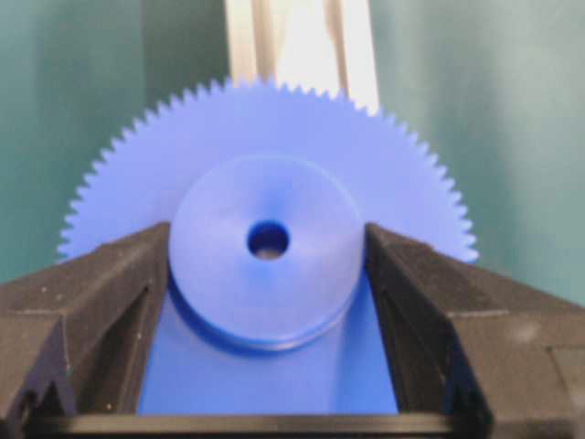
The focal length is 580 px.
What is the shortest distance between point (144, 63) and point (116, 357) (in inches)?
5.37

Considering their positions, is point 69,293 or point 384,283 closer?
point 69,293

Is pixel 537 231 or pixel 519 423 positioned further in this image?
pixel 537 231

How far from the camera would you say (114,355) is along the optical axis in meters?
0.132

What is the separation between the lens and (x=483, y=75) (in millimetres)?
212

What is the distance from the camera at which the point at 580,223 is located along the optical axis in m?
0.211

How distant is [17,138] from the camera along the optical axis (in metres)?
0.233

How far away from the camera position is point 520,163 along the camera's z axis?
212mm

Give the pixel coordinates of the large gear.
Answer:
[266, 275]

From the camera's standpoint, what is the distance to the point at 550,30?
20.9cm

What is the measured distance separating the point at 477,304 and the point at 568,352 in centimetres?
1.6

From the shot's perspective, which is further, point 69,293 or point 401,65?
point 401,65

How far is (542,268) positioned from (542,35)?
0.085m

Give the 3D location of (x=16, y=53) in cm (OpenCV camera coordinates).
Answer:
(-10.6, -6.5, 23.0)

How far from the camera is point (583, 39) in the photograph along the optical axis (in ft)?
0.680

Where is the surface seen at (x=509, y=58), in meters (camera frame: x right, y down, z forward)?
(0.083, -0.057, 0.211)

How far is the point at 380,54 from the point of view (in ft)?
0.718

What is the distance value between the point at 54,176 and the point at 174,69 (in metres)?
0.065
